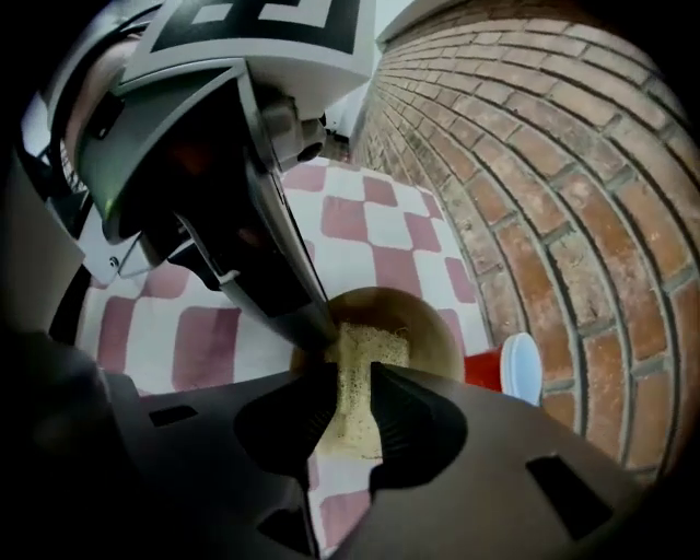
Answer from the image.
please estimate depth for the yellowish scrub sponge near (366, 343)
Measure in inches. Tell me briefly. -> It's 4.6 inches away.
At what distance from the camera does the spot at pixel (469, 237) appear? Measure in inches. Tell me briefly. -> That's 10.6 inches.
The bowl near (432, 327) and the spot at pixel (374, 245): how much farther off is the second one? Measure in inches. Tell me briefly. -> The spot at pixel (374, 245) is farther by 4.2 inches.
Taking depth into account, what's the distance between the spot at pixel (374, 404) and the bowl near (432, 327)? Measure in inches. Tell me briefly. -> About 2.7 inches, straight-line.
How far into the scene is the spot at pixel (374, 404), counting from the camera? Measure in inches. Tell me briefly. -> I'd estimate 3.6 inches.
How far is the spot at pixel (467, 230) from where the picture was taken? Measure in inches. Tell me briefly. -> I'd say 10.8 inches.
Tell me how far into the scene the spot at pixel (226, 354) sits, measured from the camera. Measure in inches. Tell me briefly. -> I'd estimate 4.8 inches.
From the camera's point of view, is the spot at pixel (203, 265) more than 8.1 inches away? Return a boolean. -> false
